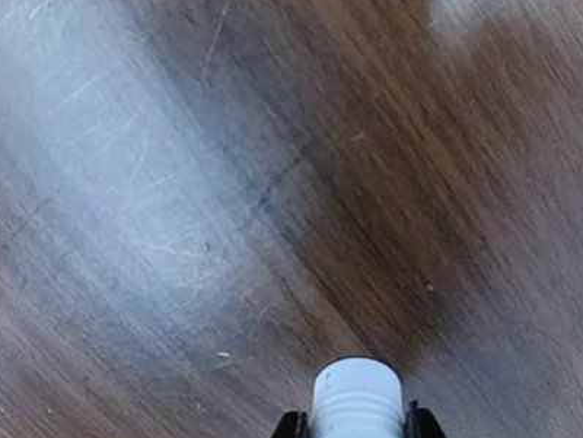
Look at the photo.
Operator: Measure the straight-line distance from point [426, 348] to point [391, 295]. In cm, please.
Robot: The estimated distance from point [391, 295] to point [426, 348] is 1.5 cm.
Operator: Relative to the camera, is point [558, 183] farther off than point [300, 335]?
Robot: Nope
Operator: I'm trying to figure out how much farther back point [225, 425] is than point [557, 5]. Any idea? In cm, please.
Robot: How much farther point [225, 425] is than point [557, 5] from the camera: 4.8 cm.
